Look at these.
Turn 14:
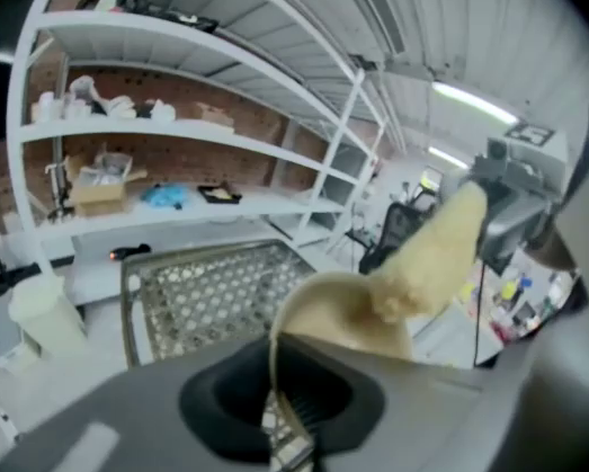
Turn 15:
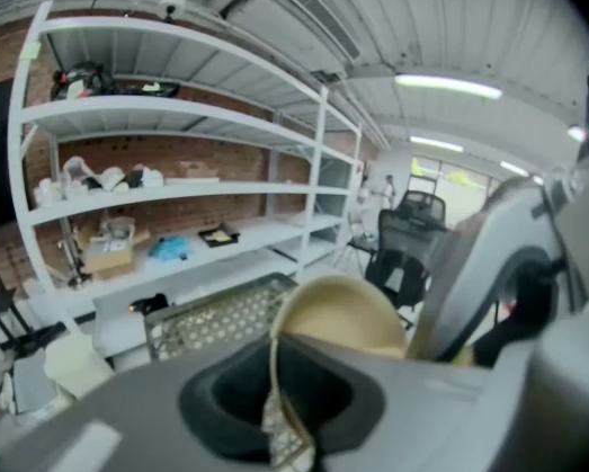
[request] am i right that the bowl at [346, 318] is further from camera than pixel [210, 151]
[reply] No.
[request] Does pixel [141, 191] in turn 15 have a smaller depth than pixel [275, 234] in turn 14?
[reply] Yes.
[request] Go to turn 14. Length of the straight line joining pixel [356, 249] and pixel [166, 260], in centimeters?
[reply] 269.7 centimeters.
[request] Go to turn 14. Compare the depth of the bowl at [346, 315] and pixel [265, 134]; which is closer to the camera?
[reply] The bowl at [346, 315].
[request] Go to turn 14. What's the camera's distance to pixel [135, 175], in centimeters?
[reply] 53.8 centimeters.
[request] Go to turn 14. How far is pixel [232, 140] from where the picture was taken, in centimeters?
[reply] 74.3 centimeters.
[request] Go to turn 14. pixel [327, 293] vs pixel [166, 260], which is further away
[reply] Pixel [166, 260].
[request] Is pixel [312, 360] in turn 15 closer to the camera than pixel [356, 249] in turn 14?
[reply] Yes.
